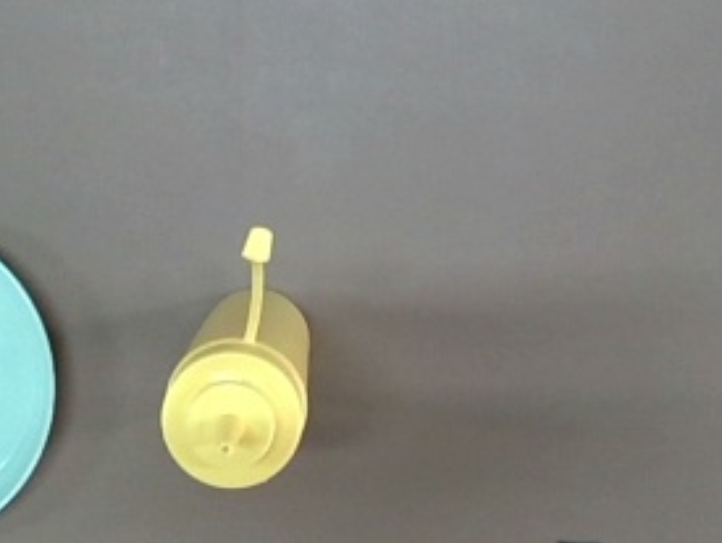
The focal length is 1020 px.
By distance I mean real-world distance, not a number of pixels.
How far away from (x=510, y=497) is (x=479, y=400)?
6.2cm

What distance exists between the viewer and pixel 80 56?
0.581 metres

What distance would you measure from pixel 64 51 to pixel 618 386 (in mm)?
380

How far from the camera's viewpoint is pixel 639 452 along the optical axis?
2.018 ft

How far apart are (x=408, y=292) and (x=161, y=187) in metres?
0.157

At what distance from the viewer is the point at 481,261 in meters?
0.598

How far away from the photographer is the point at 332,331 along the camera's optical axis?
0.604 metres

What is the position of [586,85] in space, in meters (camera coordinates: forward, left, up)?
(0.585, -0.130, 0.108)

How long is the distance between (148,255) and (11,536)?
19.2cm

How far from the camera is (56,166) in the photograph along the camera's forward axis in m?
0.590

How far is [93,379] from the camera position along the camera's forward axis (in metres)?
0.608

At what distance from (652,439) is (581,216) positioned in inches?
5.51

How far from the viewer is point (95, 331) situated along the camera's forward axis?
0.604 metres

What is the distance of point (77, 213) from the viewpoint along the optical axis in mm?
594

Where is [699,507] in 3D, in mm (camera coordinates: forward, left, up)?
(620, -201, -140)

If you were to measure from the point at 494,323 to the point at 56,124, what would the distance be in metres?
0.283

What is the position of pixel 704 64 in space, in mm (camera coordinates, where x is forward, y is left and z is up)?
(584, -198, 120)

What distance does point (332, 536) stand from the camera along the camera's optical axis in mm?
622
